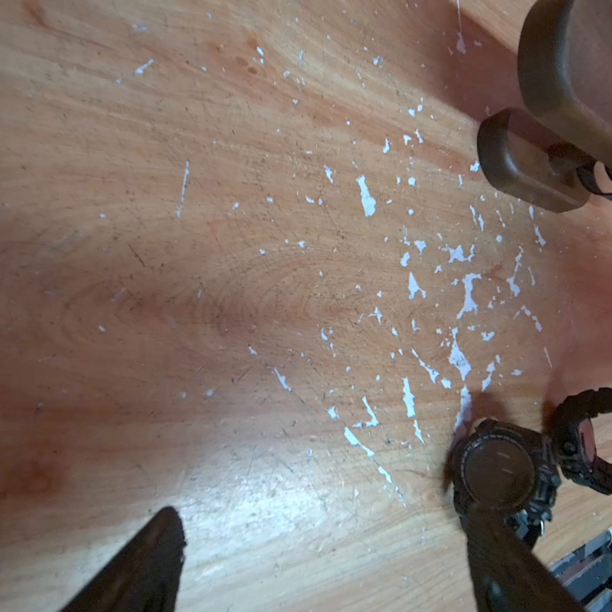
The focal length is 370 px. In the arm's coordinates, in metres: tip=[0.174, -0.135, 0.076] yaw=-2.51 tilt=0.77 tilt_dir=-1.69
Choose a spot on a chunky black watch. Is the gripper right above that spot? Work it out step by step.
Chunky black watch: at (502, 466)
Spot straight below the gripper: (236, 459)
Error right in the image ≈ 0.140 m
Error up in the image ≈ -0.019 m
Image right, in the arm's axes = (cos(yaw), sin(yaw)) = (cos(-2.51), sin(-2.51)) = (-0.807, -0.590)
Image up, in the arm's axes = (-sin(yaw), cos(yaw)) = (0.590, -0.807)
Move = error right · image right + error up · image up = 0.140 · (-0.807, -0.590) + (-0.019) · (0.590, -0.807) = (-0.124, -0.067) m
New position = tip + move = (0.174, -0.135) + (-0.124, -0.067) = (0.050, -0.202) m
Distance to move = √((-0.124)² + (-0.067)²) = 0.141 m
Lined up (within 0.02 m)? 0.141 ≥ 0.02, so no
